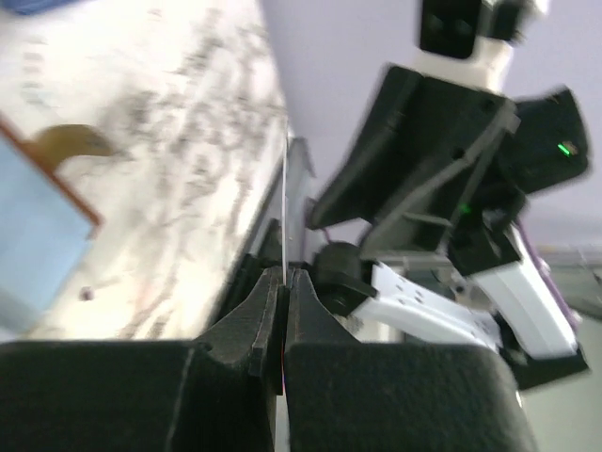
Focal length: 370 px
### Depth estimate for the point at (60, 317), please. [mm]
Its depth is about 222 mm.

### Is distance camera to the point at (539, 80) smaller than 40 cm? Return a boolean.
False

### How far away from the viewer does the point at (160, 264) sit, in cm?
Somewhere near 31.2 cm.

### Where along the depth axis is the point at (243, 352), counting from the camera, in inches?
Approximately 2.7 in.

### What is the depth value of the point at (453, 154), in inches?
Approximately 8.0 in.

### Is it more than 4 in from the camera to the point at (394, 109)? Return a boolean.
True

